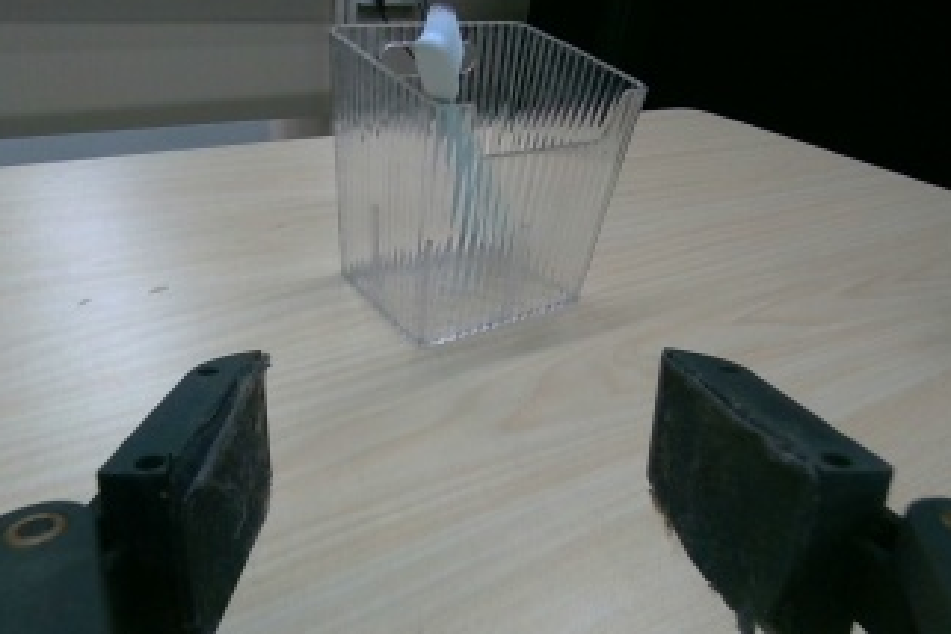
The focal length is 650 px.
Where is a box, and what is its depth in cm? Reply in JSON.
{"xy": [478, 176], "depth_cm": 24.5}
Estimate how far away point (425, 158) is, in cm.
23.4
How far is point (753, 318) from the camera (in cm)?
32.7
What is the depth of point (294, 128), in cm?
189.2
